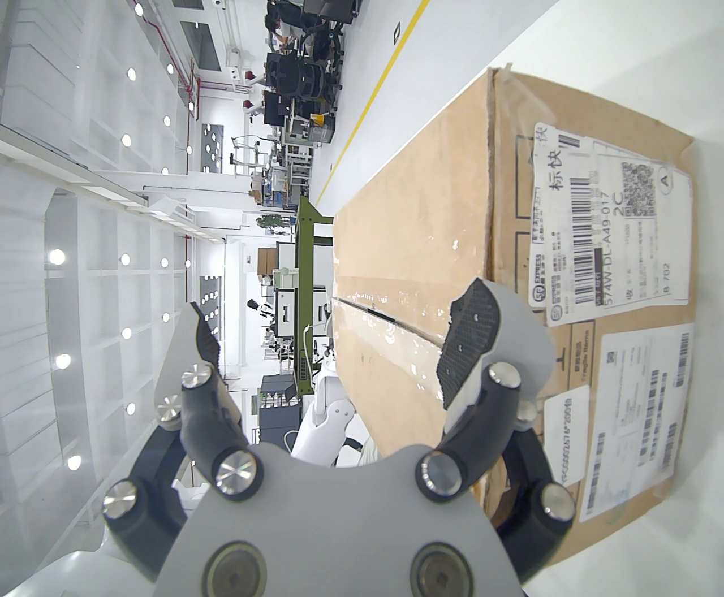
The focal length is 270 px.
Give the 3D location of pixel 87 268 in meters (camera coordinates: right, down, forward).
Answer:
(-4.106, -0.263, 3.910)

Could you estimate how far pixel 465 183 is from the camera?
4.44 inches

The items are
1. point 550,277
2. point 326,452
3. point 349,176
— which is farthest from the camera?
point 349,176

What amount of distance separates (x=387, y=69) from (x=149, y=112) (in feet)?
16.860

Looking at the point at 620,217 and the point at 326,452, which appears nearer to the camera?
the point at 620,217

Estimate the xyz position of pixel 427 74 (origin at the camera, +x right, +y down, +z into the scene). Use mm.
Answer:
(431, -1245, 1518)

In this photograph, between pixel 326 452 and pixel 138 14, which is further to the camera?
pixel 138 14

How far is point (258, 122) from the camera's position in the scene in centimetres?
516.4

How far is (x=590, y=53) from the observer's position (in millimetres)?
192

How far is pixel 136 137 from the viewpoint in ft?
14.787

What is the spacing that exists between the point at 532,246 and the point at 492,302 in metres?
0.041

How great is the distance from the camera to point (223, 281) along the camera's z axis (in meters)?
6.206

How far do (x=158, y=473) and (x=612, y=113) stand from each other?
21.6cm

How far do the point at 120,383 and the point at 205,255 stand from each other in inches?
120.37

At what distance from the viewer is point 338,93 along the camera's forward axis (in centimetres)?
338.2

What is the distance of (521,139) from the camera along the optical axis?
101 millimetres

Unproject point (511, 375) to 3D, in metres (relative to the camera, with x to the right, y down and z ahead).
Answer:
(0.043, 0.024, 0.071)

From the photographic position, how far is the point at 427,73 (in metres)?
1.507

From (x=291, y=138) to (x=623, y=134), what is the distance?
13.877 ft

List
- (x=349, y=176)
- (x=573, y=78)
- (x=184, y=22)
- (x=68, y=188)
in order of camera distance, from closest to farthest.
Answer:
1. (x=573, y=78)
2. (x=349, y=176)
3. (x=68, y=188)
4. (x=184, y=22)

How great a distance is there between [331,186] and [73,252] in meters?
3.874

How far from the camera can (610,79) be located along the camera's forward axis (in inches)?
7.12

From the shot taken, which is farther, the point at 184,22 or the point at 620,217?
the point at 184,22
